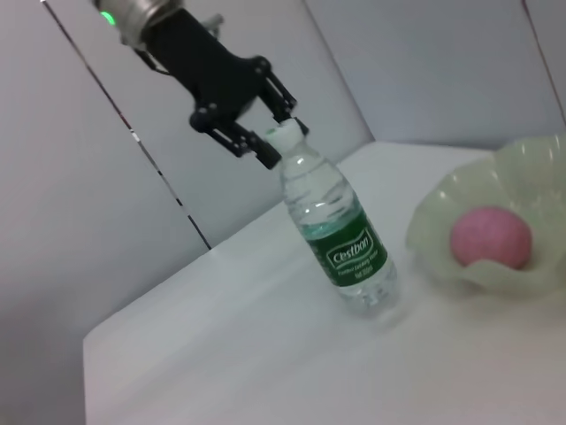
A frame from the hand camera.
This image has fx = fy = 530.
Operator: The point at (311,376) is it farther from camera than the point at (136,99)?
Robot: No.
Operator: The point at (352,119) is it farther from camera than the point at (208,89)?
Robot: Yes.
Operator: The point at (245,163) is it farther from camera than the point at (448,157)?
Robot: Yes.
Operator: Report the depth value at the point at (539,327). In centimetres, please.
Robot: 40.6
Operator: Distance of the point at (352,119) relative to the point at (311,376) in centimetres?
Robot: 57.3
